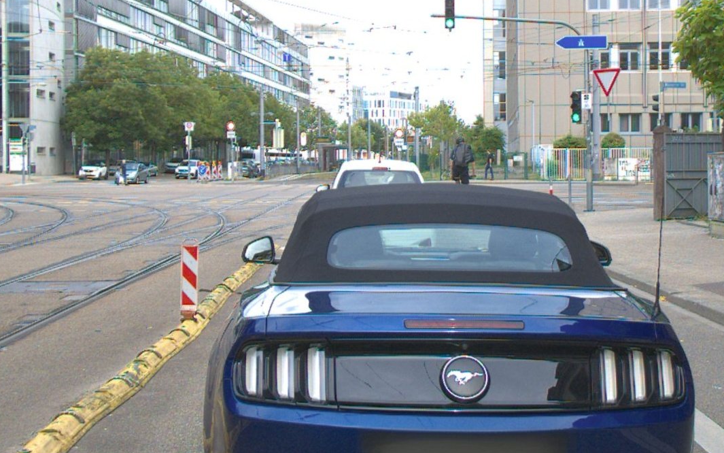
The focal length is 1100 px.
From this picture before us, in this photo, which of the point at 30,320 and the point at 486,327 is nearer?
the point at 486,327

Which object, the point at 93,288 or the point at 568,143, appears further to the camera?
the point at 568,143

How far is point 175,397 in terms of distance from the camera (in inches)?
286

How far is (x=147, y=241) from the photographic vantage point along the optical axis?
20.8 metres

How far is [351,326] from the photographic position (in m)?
3.62

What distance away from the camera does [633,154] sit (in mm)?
73473

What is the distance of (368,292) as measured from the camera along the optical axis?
4.03 m

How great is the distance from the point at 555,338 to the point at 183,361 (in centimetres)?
524

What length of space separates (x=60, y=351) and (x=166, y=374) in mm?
1341

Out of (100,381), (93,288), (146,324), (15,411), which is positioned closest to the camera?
(15,411)

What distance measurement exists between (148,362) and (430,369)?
4.73 meters

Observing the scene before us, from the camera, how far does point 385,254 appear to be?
5152 mm

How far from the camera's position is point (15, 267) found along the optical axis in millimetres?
15998

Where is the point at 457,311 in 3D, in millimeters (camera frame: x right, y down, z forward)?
(330, 277, 3781)

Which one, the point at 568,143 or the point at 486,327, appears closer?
the point at 486,327

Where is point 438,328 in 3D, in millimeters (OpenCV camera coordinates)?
(253, 318, 3611)

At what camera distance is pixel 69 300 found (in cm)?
1224

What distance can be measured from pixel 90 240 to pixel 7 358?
1265 cm

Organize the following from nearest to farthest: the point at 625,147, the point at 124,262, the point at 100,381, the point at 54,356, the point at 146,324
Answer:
the point at 100,381
the point at 54,356
the point at 146,324
the point at 124,262
the point at 625,147

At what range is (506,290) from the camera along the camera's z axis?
414 cm

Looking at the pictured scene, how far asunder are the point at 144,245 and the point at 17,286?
6.14m

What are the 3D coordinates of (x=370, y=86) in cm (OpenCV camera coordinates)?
(55, -808, 6588)

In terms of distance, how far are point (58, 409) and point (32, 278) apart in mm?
7768
